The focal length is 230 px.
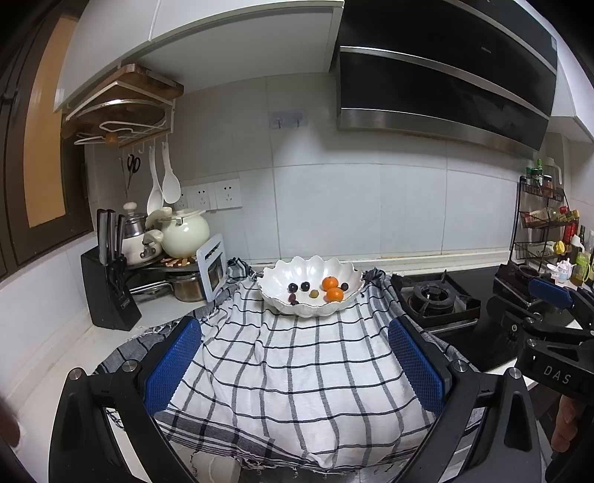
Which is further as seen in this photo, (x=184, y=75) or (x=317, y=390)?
(x=184, y=75)

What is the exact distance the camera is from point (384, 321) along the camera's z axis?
1.558 feet

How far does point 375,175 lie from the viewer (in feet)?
2.133

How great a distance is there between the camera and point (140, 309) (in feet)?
1.923

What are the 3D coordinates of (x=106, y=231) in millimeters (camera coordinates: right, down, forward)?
(-434, -48, 393)

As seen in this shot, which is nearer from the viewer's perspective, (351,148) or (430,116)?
(430,116)

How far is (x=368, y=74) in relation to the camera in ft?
1.368

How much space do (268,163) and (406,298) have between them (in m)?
0.559

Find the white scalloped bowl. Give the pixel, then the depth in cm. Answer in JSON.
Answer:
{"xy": [310, 286], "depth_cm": 67.0}

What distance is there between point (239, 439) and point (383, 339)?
1.126ft

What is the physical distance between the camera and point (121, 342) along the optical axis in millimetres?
437

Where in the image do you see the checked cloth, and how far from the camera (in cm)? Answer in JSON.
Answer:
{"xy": [297, 372], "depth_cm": 38.0}

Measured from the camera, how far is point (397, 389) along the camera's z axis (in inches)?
12.26

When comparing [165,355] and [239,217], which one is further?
[239,217]

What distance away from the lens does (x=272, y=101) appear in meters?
0.584

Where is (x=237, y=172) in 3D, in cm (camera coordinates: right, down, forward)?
(-17.9, -24.8, 66.8)

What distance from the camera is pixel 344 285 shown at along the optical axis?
0.624 meters

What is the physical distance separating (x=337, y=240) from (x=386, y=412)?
1.787 ft

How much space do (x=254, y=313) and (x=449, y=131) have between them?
2.491 ft
